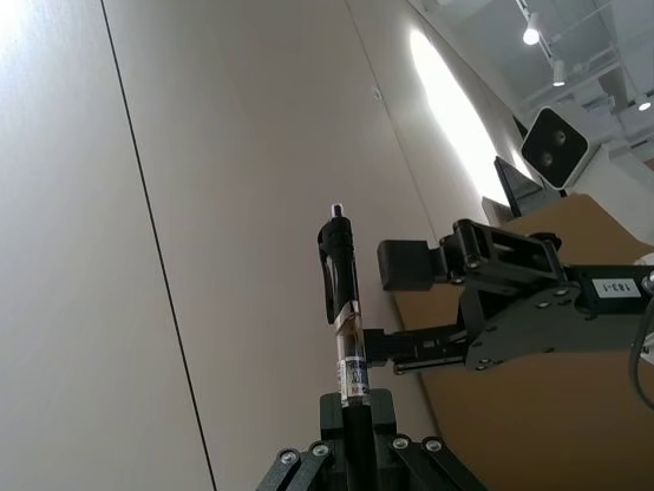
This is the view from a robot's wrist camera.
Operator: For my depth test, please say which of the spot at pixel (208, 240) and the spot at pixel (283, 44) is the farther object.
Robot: the spot at pixel (283, 44)
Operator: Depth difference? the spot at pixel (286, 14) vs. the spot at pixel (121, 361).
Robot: 61.0 cm
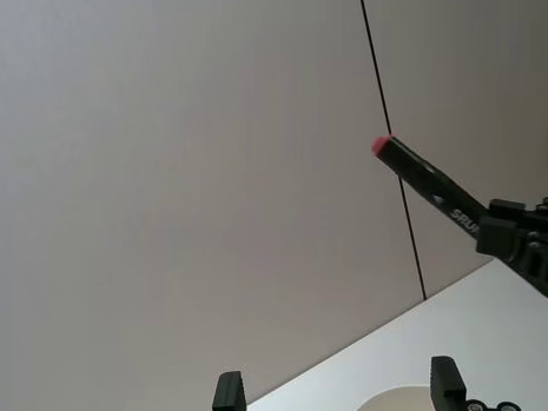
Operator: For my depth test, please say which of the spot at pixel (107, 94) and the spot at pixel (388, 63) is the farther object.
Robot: the spot at pixel (388, 63)
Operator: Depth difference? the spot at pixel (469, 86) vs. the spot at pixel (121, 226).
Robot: 14.8 cm
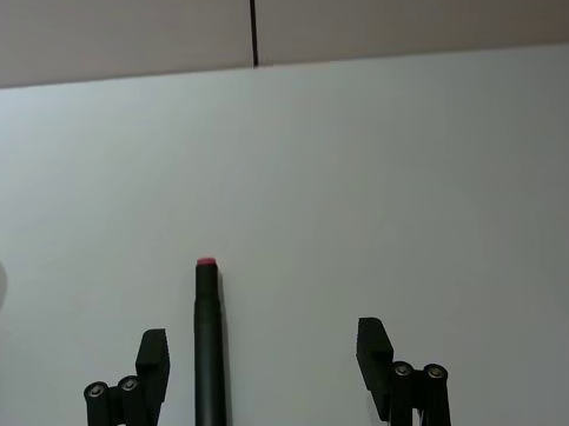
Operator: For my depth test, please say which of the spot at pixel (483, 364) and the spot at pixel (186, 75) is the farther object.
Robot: the spot at pixel (186, 75)
